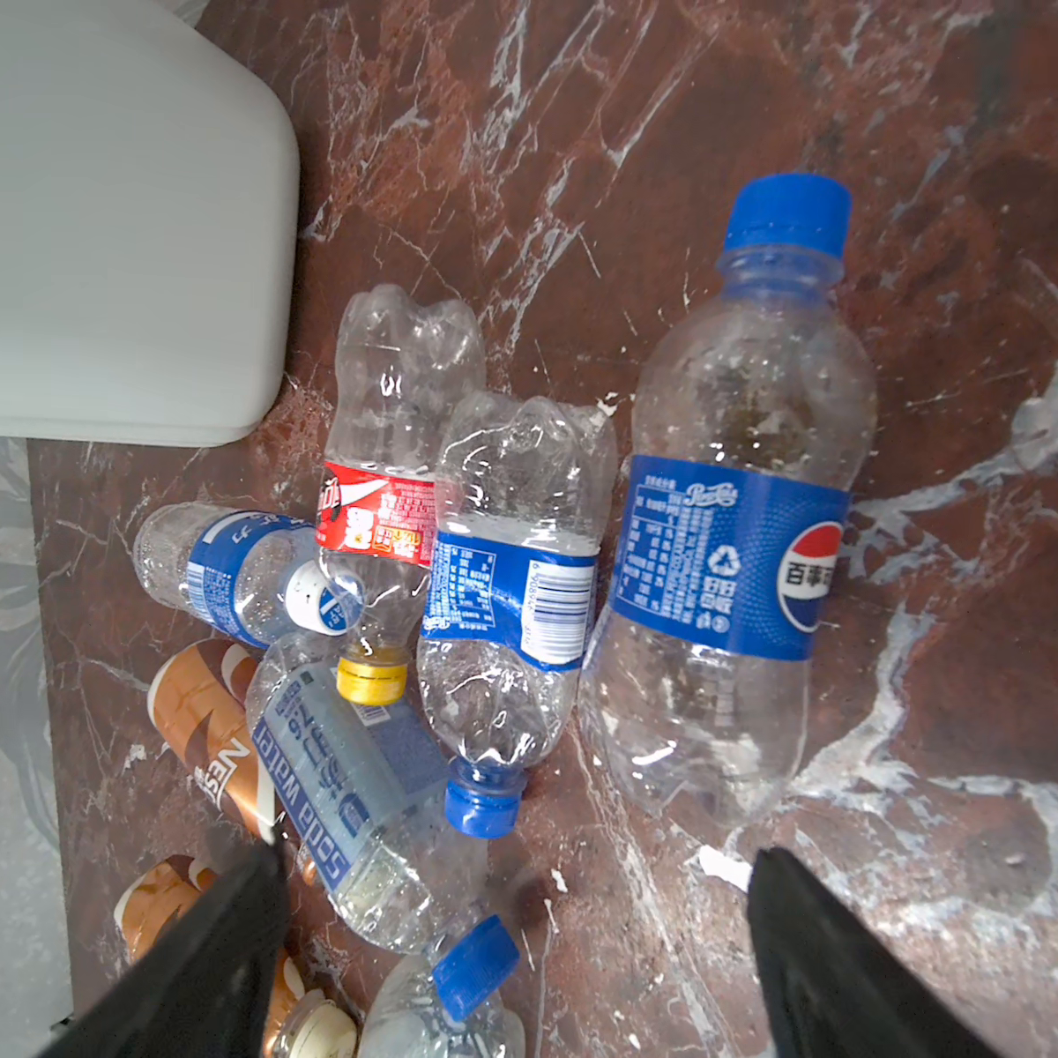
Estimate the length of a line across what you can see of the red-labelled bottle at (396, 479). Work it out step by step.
Actual size ≈ 15.4 cm
Edge pixels: (369, 706), (417, 305)
Size in pixels = √((417 − 369)² + (706 − 305)²) = 404 px
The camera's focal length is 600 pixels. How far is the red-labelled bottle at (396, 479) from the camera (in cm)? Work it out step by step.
Distance = focal length × actual size ÷ size in pixels = 600 × 15.4 ÷ 404 = 22.9 cm
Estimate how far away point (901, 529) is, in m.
0.171
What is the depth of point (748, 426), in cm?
14.6
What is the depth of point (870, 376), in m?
0.146
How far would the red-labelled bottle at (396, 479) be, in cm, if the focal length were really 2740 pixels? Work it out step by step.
Distance = focal length × actual size ÷ size in pixels = 2740 × 15.4 ÷ 404 = 104.4 cm
